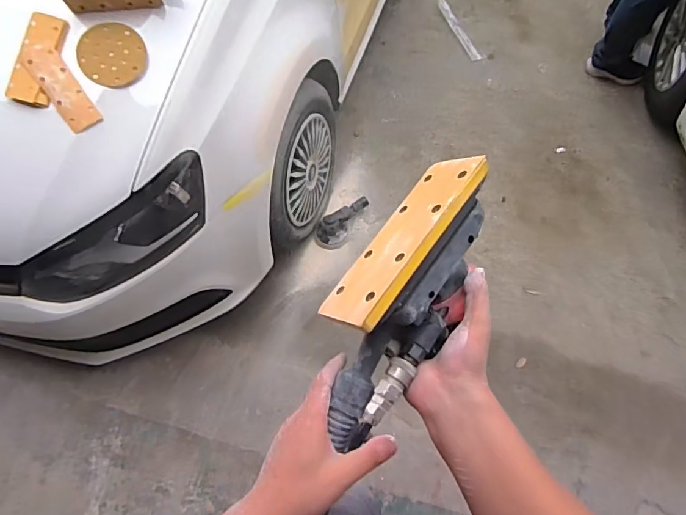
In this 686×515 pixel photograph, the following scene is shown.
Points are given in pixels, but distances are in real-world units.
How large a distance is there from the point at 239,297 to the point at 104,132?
26.33 inches

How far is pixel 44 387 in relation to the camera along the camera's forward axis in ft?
5.580

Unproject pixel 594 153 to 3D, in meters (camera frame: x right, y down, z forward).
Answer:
(1.134, -0.466, 1.991)

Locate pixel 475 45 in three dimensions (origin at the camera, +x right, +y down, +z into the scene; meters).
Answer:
(0.694, -1.079, 2.420)

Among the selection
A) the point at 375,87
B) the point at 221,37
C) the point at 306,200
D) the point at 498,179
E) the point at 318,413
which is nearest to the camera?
the point at 318,413

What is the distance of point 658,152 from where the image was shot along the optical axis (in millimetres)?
1958

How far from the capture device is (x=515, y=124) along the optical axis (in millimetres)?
2185

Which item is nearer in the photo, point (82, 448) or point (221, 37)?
point (221, 37)

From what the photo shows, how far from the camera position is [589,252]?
1800 millimetres

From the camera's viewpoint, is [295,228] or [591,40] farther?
[591,40]

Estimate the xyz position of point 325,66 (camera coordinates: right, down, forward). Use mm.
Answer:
(-46, -647, 1676)

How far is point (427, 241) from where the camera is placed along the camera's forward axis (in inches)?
15.51

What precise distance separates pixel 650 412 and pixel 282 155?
1.568m

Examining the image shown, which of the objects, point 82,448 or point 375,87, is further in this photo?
point 375,87

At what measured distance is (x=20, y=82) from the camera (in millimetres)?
1180

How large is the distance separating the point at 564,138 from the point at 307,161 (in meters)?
1.215

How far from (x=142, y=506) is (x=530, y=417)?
131.3 cm

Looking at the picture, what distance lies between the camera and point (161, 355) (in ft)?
5.591

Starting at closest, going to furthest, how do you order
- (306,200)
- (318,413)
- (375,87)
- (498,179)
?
(318,413) < (306,200) < (498,179) < (375,87)

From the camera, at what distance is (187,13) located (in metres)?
1.231

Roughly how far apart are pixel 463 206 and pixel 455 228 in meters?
0.021

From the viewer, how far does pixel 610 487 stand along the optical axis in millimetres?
1283

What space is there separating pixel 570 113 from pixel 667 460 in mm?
1544
